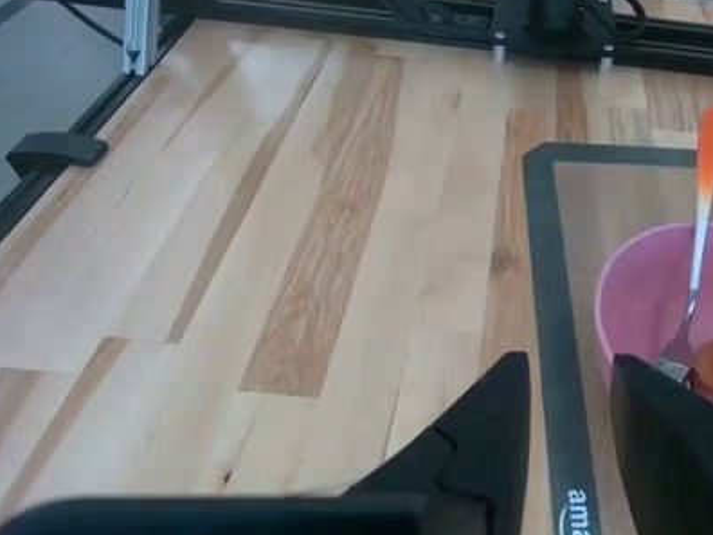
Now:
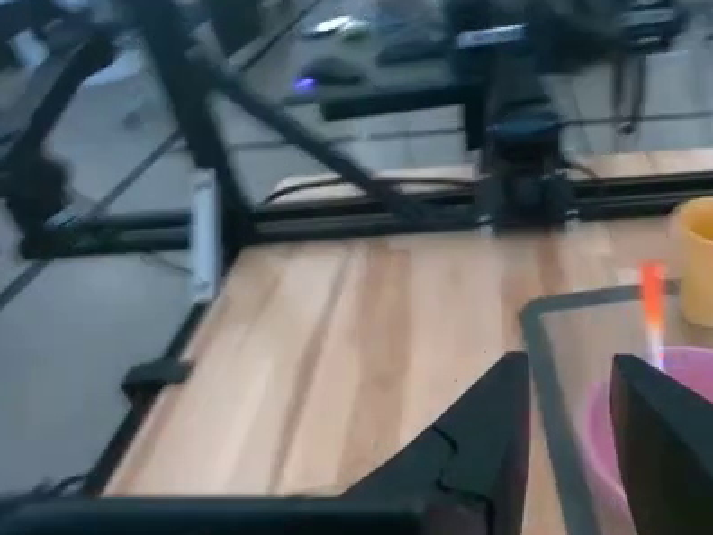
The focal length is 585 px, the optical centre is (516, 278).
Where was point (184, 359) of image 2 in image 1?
[98, 138]
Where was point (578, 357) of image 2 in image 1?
[590, 219]
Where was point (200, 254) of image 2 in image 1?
[133, 17]
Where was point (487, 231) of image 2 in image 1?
[501, 54]
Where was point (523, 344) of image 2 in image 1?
[523, 196]
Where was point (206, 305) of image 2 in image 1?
[135, 79]
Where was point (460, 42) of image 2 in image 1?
out of view
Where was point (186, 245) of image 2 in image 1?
[119, 4]
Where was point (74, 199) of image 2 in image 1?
out of view
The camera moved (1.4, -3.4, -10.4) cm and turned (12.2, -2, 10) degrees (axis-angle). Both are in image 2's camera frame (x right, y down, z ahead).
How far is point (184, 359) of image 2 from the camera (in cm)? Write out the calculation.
Match in image 1: (98, 138)
Lens distortion: small
With the camera's turn undone = (98, 138) rotated by (-12.2, 2, -10) degrees = (127, 336)
Disparity in x = 127 − 184 = -57 px
Pixels from centre = 127 − 516 = -389 px
Depth = (focal length × move right − pixels from centre × move ahead) / disparity = (585 × 1.4 − (-389) × (-10.4)) / (-57) = (819 − 4045.6) / (-57) = -3226.6 / (-57) = 56.6 cm
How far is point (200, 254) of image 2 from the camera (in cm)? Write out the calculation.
Match in image 1: (133, 17)
Lens distortion: small
With the camera's turn undone = (133, 17) rotated by (-12.2, 2, -10) degrees = (156, 220)
Disparity in x = 156 − 200 = -44 px
Pixels from centre = 156 − 516 = -360 px
Depth = (focal length × move right − pixels from centre × move ahead) / disparity = (585 × 1.4 − (-360) × (-10.4)) / (-44) = (819 − 3744) / (-44) = -2925 / (-44) = 66.5 cm
